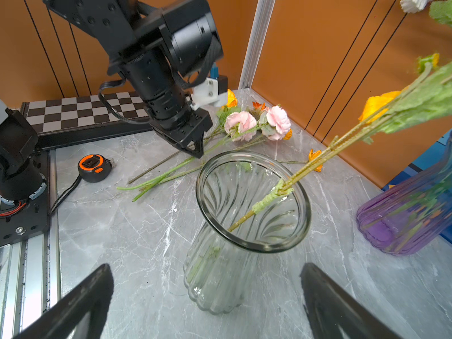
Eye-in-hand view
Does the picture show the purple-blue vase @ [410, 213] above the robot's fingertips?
yes
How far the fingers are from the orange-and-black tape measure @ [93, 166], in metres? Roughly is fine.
0.38
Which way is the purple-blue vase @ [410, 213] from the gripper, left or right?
right
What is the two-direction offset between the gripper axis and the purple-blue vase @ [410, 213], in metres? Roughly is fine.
0.36 right, 0.14 down
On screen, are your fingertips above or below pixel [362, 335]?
above
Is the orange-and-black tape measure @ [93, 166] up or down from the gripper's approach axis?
down
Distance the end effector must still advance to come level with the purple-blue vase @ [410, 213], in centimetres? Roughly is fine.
20
